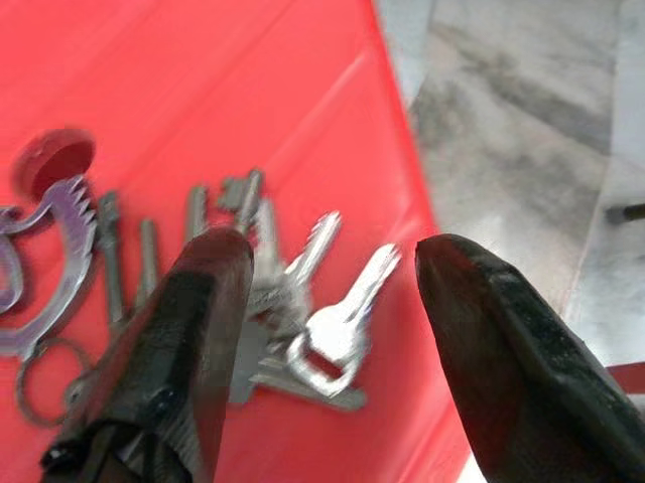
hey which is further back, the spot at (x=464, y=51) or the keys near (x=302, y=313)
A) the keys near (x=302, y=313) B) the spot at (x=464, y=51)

B)

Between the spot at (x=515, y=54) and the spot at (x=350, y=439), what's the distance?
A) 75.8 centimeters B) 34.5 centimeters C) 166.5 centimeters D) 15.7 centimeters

A)

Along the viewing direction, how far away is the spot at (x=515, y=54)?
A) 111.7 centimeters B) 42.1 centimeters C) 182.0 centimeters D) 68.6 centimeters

D)

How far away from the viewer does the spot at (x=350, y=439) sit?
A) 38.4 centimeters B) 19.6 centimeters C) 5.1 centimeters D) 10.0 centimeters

D)

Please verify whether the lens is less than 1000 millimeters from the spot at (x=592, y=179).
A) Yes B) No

A)

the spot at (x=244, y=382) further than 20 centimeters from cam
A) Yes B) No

B)

